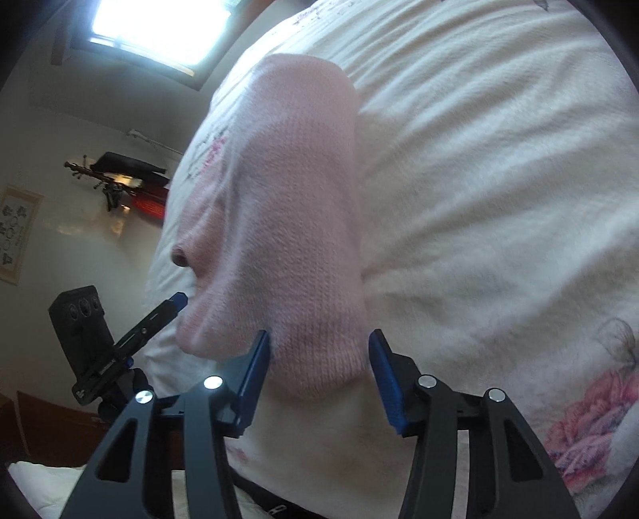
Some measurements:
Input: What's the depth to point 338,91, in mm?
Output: 145 mm.
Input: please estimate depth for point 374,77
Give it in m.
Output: 0.200 m.
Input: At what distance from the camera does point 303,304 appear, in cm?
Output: 11.5 cm.
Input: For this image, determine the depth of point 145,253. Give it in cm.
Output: 188.0 cm.
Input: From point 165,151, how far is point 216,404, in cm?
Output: 286.4 cm.
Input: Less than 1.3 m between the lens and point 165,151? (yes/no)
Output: No.
